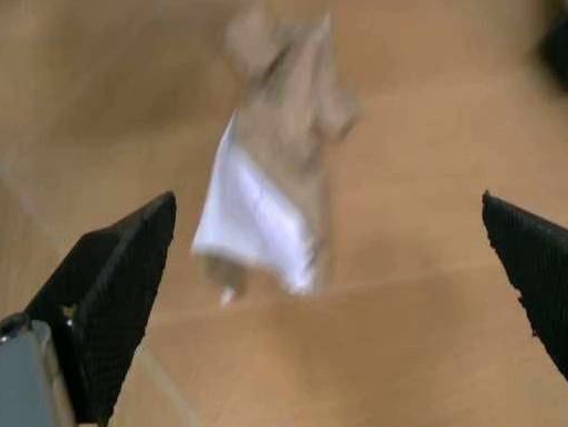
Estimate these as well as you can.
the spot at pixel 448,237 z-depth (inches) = 11.6
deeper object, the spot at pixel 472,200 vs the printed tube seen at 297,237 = can't see any printed tube
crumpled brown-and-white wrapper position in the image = 272,197
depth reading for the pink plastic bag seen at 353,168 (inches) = not in the image
